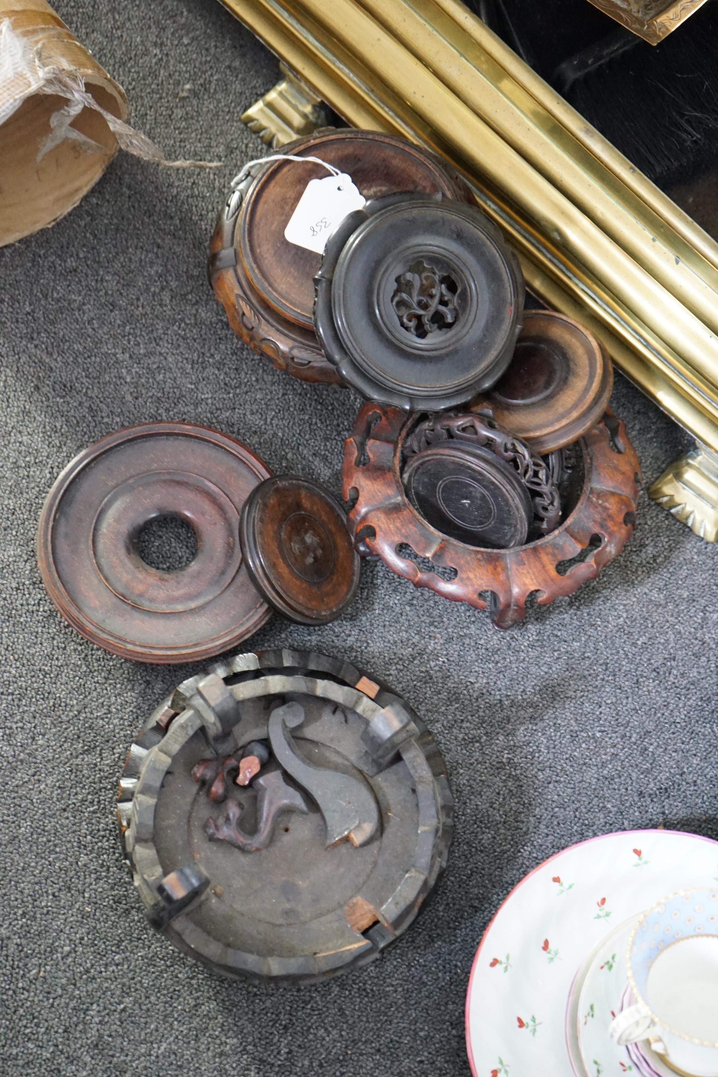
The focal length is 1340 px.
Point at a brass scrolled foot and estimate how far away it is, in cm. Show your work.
Pixel: (286, 111)
Edge pixels: (250, 129), (319, 97)
Span in pixels = √((319 − 250)² + (129 − 97)²) = 76 px
Actual span ≈ 4.2 cm
Depth = focal length × actual span ÷ span in pixels = 1340 × 4.2 ÷ 76 = 74.1 cm
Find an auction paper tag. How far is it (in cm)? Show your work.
Pixel: (323, 211)
Edge pixels: (294, 242), (351, 178)
Span in pixels = √((351 − 294)² + (242 − 178)²) = 86 px
Actual span ≈ 4.3 cm
Depth = focal length × actual span ÷ span in pixels = 1340 × 4.3 ÷ 86 = 67.0 cm
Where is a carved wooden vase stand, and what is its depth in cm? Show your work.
Pixel: (285, 815)
Edge pixels: (124, 848), (447, 783)
Span in pixels = √((447 − 124)² + (848 − 783)²) = 329 px
Actual span ≈ 15.8 cm
Depth = focal length × actual span ÷ span in pixels = 1340 × 15.8 ÷ 329 = 64.4 cm
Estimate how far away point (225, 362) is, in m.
0.734
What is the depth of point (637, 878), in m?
0.639
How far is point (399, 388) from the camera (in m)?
0.635
